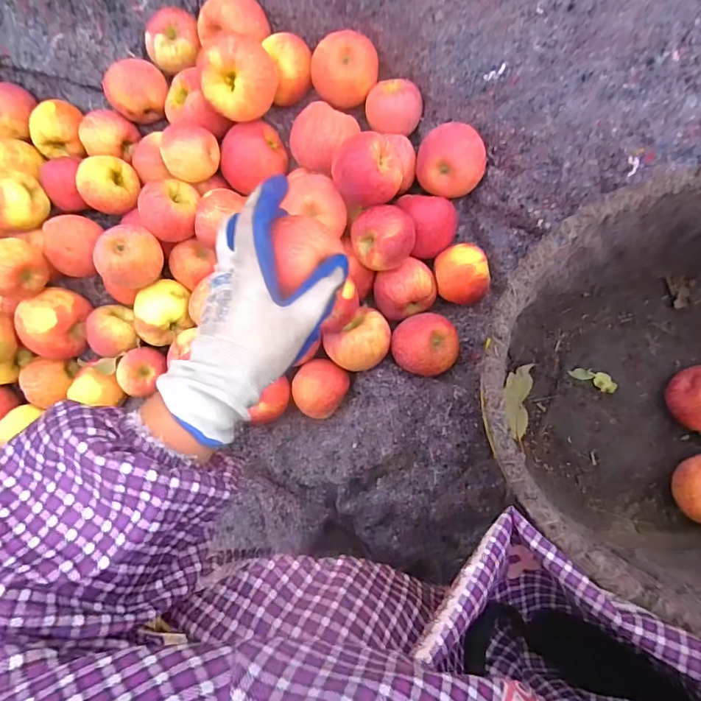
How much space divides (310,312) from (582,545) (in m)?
0.276

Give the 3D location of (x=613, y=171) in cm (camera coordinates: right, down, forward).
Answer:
(27.8, -19.0, 47.4)

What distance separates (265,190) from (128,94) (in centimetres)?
37.6

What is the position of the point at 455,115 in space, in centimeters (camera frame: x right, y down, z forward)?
(12.1, -27.1, 51.7)

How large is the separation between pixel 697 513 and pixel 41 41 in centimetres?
94.0

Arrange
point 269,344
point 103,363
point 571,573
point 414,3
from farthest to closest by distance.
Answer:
1. point 103,363
2. point 414,3
3. point 571,573
4. point 269,344

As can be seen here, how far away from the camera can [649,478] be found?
1.671ft

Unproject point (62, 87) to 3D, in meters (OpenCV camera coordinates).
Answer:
(-0.382, -0.347, 0.593)

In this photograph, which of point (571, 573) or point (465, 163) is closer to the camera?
point (571, 573)

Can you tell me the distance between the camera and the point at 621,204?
1.233 feet

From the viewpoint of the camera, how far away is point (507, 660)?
37.2 centimetres

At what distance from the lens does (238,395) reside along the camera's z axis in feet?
0.903

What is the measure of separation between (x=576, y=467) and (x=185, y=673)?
475 mm

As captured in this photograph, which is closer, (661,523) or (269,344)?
(269,344)

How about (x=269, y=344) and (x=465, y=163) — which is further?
(x=465, y=163)

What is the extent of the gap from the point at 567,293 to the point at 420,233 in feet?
0.575

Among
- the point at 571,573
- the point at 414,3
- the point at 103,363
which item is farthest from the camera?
the point at 103,363

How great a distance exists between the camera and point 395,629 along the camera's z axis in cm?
28.3

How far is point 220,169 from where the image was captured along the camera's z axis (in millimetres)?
570

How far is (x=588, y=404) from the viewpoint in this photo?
52.8cm

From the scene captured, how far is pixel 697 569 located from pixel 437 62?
583 mm

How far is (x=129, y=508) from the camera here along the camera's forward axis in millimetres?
234

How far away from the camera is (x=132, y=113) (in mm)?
561
